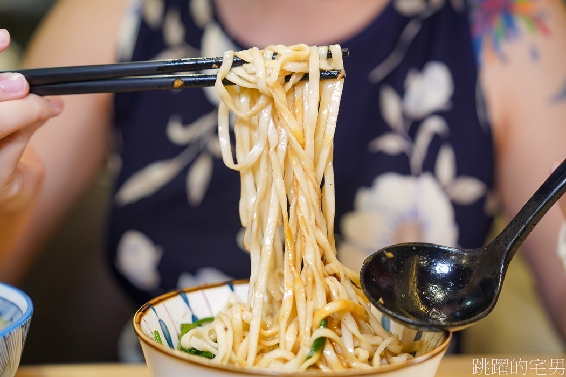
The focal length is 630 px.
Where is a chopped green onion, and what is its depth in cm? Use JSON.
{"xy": [318, 341], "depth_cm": 29.5}
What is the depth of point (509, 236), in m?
0.307
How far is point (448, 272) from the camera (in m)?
0.320
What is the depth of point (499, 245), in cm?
31.0
